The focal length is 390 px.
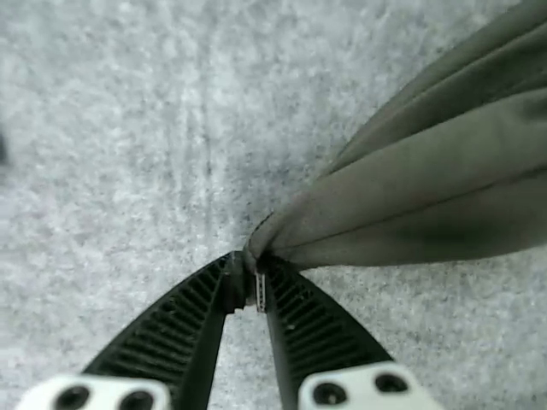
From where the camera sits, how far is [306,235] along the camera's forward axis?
128 mm

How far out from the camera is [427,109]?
4.27 inches

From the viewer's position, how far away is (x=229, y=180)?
0.120 meters

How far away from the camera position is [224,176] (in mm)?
120

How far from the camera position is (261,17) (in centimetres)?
10.4

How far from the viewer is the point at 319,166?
0.117 metres

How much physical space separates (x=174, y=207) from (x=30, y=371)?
0.096 metres

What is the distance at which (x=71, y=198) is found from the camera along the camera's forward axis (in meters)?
0.126

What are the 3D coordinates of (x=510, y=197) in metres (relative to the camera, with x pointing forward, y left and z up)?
(0.120, -0.076, 0.001)

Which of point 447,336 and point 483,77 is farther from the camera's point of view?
point 447,336

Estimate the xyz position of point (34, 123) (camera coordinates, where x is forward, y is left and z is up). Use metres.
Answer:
(0.118, 0.069, 0.023)

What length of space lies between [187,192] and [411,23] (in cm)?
8.0

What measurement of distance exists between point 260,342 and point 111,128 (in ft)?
0.291

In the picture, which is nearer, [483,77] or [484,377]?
[483,77]

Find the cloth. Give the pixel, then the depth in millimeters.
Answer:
(428, 188), 120 millimeters

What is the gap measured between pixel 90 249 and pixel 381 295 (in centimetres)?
10.0

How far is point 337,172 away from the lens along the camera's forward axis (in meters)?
0.117
